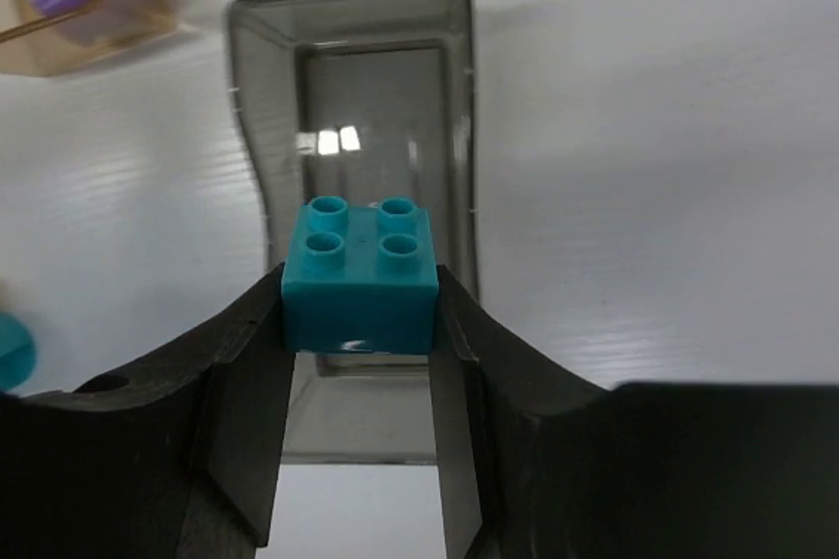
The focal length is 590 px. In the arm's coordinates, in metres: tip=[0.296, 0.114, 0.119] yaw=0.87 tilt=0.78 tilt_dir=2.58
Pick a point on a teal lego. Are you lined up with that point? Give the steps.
Teal lego: pixel (360, 275)
Where the gripper would land if it went straight down: (362, 278)
Error right in the picture ~ 0.005 m
Error up in the picture ~ 0.007 m
Picture right, in the arm's axes = (cos(yaw), sin(yaw)) = (cos(0.87), sin(0.87)) = (0.645, 0.764)
Picture up, in the arm's axes = (-sin(yaw), cos(yaw)) = (-0.764, 0.645)
Move = error right * picture right + error up * picture up = 0.005 * (0.645, 0.764) + 0.007 * (-0.764, 0.645) = (-0.002, 0.008) m
Goal = tip + move = (0.296, 0.114) + (-0.002, 0.008) = (0.294, 0.122) m
Length of the move = sqrt((-0.002)**2 + 0.008**2) = 0.008 m
Lined up (within 0.02 m)? 0.008 < 0.02, so yes
